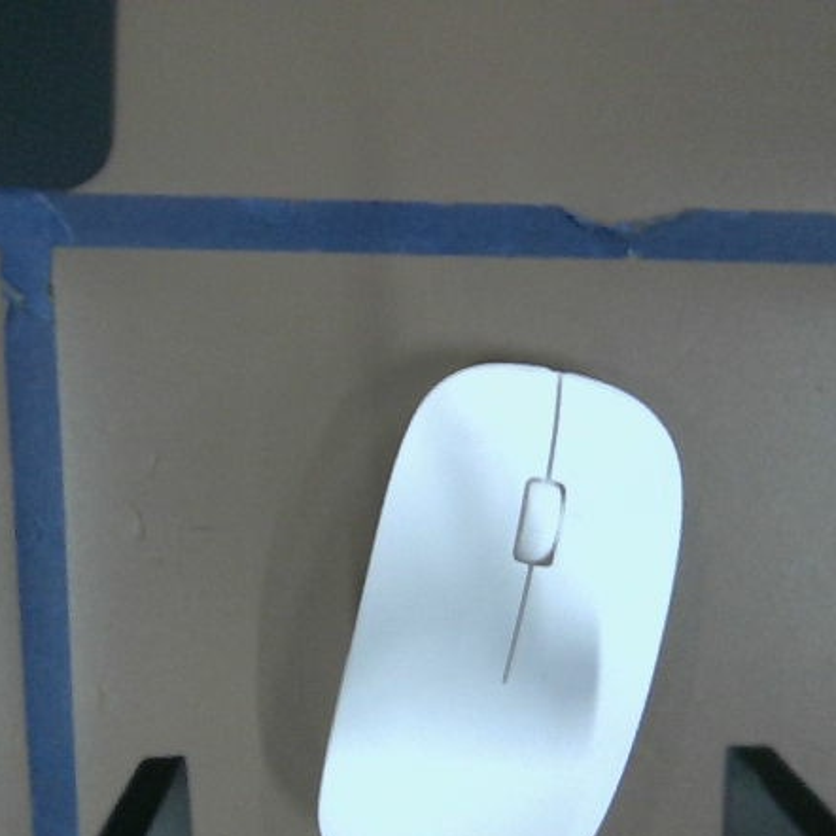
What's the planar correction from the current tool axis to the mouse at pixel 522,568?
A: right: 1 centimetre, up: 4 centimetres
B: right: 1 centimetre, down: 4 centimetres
A
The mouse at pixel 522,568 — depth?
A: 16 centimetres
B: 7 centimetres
A
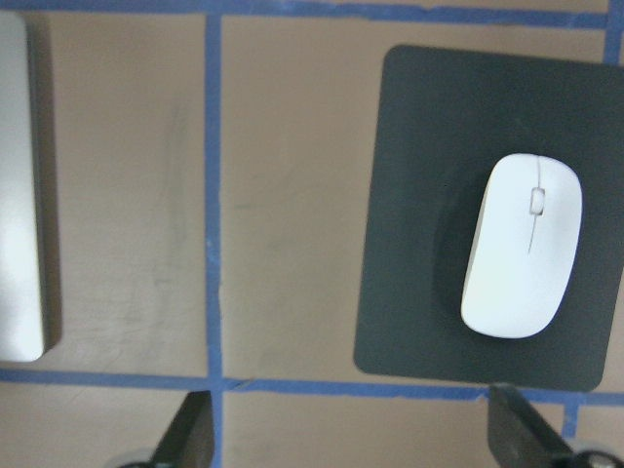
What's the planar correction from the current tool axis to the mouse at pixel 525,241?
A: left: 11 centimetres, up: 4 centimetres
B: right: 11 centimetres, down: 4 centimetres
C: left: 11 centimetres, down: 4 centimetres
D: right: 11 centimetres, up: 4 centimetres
D
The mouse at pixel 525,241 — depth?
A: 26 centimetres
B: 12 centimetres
A
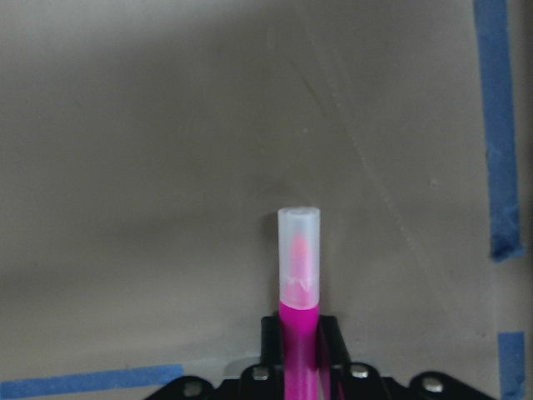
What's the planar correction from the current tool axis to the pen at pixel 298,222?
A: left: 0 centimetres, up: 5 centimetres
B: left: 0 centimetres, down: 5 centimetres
A
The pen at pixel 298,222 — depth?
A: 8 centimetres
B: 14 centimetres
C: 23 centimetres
B
